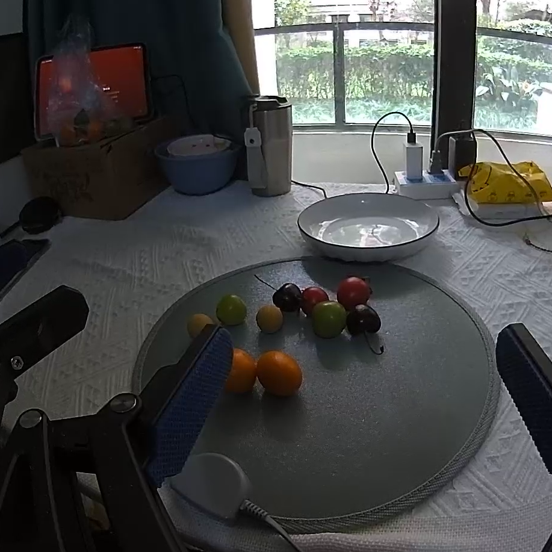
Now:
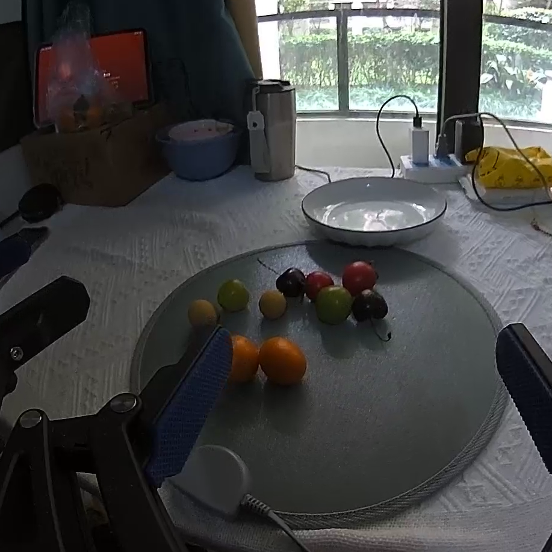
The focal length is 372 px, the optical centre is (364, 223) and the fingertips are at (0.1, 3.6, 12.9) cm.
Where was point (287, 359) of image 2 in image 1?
[284, 372]
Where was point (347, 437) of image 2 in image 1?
[342, 446]
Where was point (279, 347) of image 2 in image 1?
[275, 360]
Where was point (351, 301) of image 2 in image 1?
[345, 315]
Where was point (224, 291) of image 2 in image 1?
[223, 305]
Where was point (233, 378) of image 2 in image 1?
[232, 387]
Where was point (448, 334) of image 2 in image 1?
[441, 347]
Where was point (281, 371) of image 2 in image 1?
[278, 383]
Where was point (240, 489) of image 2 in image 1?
[239, 495]
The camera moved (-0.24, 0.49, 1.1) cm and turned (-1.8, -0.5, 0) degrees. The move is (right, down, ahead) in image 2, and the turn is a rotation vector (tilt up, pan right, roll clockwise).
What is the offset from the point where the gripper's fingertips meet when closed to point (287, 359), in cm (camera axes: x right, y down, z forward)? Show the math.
Match in image 1: (284, 372)
Lens distortion: too large to triangulate
Depth ≈ 23.8 cm
Right of the camera ≈ -5.2 cm
Down from the camera ≈ 9.3 cm
Offset = (right, down, depth) - fingertips = (-5.2, 9.3, 23.8) - (0.1, 3.6, 12.9) = (-5.3, 5.7, 10.9) cm
If I closed now, would that point be between the fingertips? no
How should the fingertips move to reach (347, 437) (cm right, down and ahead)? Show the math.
Match in image 1: (342, 446)
Lens distortion: too large to triangulate
Depth ≈ 20.8 cm
Right of the camera ≈ -1.1 cm
Down from the camera ≈ 13.6 cm
Offset = (right, down, depth) - fingertips = (-1.1, 13.6, 20.8) - (0.1, 3.6, 12.9) = (-1.2, 10.0, 7.9) cm
If I closed now, would that point be between the fingertips? no
